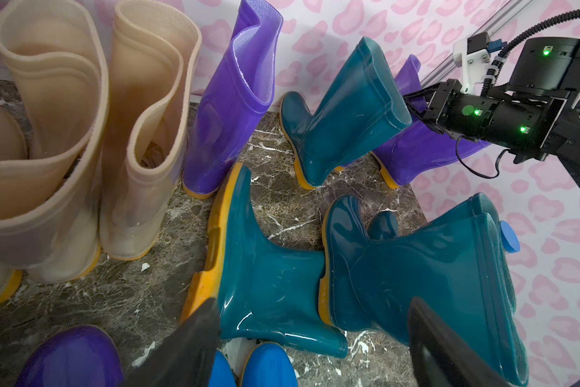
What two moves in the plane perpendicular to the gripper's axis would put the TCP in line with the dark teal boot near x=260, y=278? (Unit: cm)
8.1 cm left, 21.2 cm down
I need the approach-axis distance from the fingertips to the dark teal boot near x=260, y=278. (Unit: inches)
7.8 in
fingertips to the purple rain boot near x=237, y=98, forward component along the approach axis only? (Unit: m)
0.154 m
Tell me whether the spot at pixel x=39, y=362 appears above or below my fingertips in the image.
below
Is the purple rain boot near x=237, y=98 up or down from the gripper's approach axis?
up
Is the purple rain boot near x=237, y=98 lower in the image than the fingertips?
no
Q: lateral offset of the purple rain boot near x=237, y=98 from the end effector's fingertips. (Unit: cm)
6.7 cm left
